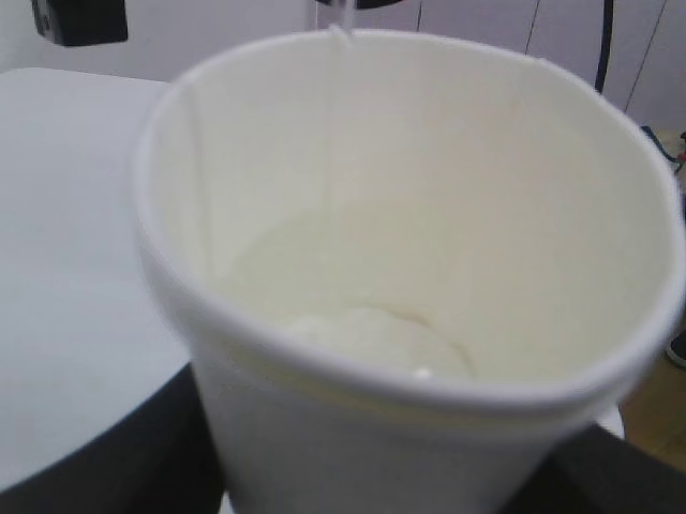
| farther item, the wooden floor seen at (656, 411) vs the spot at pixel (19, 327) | wooden floor seen at (656, 411) |
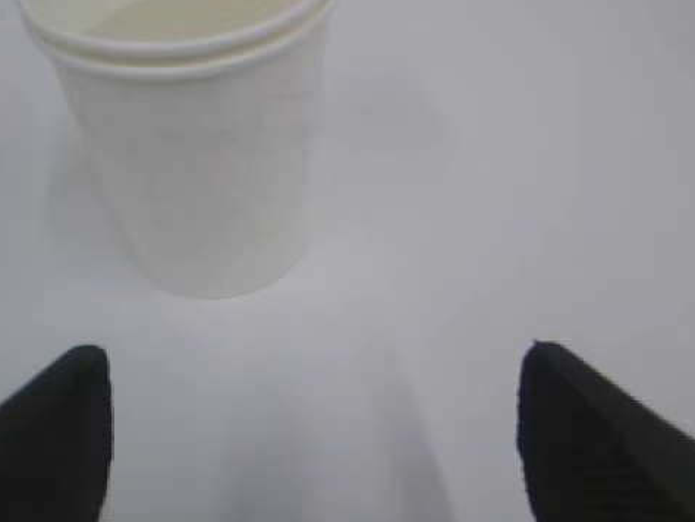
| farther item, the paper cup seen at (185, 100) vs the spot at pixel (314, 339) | spot at pixel (314, 339) |
